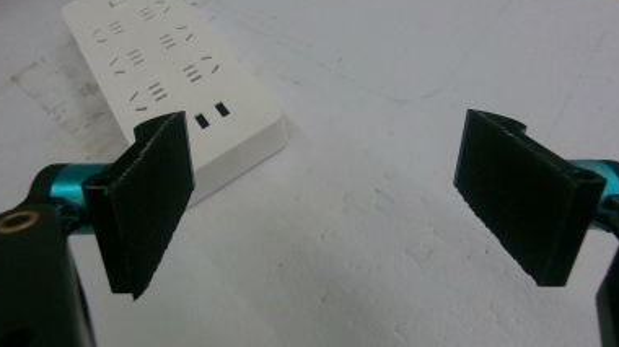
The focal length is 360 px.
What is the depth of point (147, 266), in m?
0.082
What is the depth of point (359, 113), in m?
0.242
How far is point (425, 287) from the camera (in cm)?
17.8
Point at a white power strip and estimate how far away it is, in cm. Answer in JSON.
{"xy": [165, 67], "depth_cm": 24.1}
